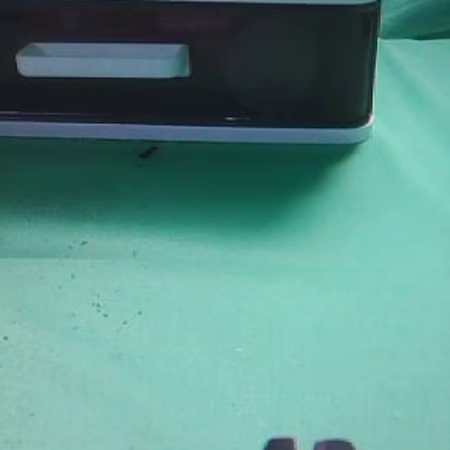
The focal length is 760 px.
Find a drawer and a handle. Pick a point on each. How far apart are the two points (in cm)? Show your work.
Drawer: at (5, 57), depth ~ 37.2 cm
Handle: at (39, 61), depth ~ 36.6 cm
Offset in the image plane ~ 1.9 cm
Depth offset = 37.2 - 36.6 = 0.6 cm
Straight-line distance = sqrt(offset in the image plane**2 + depth offset**2) = sqrt(1.9**2 + 0.6**2) = 2.0 cm
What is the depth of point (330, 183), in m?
0.378
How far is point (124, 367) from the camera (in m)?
0.277
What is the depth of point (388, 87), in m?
0.469
